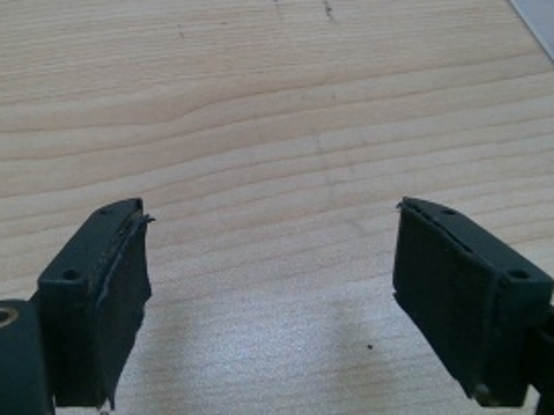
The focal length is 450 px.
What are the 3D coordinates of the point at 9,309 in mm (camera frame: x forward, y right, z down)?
(64, -41, 16)

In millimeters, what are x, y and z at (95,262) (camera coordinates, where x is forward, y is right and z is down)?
(71, -30, 9)

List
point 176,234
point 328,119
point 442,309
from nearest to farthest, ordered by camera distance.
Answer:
point 442,309, point 176,234, point 328,119

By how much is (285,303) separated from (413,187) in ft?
0.19

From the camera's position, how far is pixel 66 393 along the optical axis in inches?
2.70

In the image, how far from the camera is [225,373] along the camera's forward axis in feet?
0.38

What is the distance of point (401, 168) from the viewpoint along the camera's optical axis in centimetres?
15.4

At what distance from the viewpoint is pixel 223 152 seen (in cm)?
15.2

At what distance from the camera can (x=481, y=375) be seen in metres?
0.07

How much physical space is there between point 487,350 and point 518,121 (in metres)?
0.12

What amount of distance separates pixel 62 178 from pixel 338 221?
9.2cm

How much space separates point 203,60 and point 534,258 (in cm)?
13.3

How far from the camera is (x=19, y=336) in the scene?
5.8 centimetres

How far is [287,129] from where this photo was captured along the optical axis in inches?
6.27

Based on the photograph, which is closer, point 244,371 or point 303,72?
point 244,371

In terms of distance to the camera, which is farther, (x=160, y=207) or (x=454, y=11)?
(x=454, y=11)

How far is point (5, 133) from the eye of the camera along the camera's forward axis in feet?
0.49

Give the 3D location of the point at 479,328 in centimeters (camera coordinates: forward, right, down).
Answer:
(7.3, 3.1, 1.9)

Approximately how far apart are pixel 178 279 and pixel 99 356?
2.38 inches

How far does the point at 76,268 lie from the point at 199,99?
10.8 cm

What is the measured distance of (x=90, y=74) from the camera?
0.17 meters

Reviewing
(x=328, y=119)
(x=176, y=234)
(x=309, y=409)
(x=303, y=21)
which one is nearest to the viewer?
(x=309, y=409)

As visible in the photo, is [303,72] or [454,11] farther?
[454,11]
